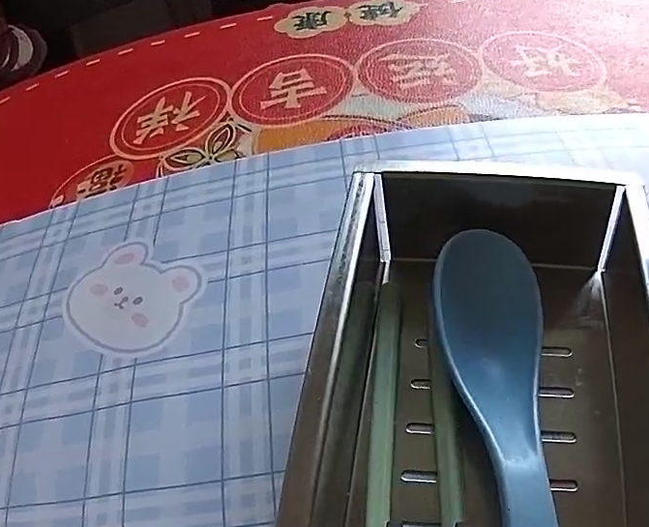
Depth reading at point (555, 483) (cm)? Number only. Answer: 15.2
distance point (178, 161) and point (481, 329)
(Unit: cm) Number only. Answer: 19.2
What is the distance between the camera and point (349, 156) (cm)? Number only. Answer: 27.4
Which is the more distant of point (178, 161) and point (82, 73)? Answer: point (82, 73)
